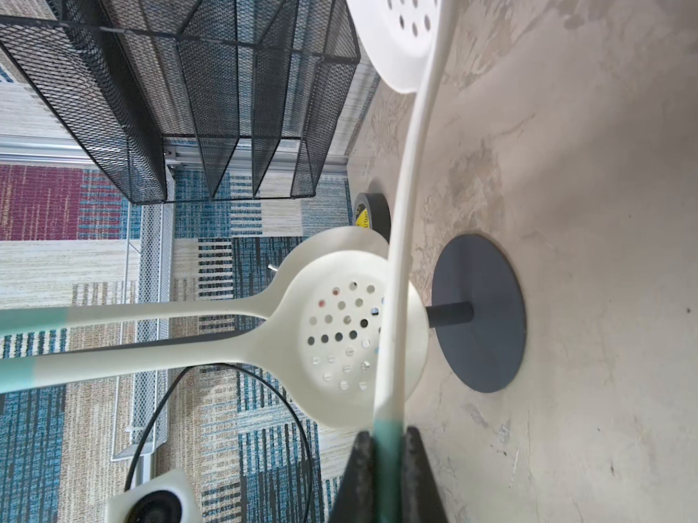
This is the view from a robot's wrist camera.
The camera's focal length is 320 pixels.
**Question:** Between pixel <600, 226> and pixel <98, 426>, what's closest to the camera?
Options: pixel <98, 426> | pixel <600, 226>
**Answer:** pixel <600, 226>

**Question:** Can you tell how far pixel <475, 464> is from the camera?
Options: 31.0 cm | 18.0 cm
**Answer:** 31.0 cm

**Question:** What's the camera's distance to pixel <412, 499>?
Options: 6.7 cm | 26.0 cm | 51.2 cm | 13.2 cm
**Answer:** 6.7 cm

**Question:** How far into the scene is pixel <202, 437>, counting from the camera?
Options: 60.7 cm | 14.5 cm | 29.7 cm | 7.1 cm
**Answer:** 60.7 cm

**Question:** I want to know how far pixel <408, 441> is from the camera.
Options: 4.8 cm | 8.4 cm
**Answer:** 8.4 cm

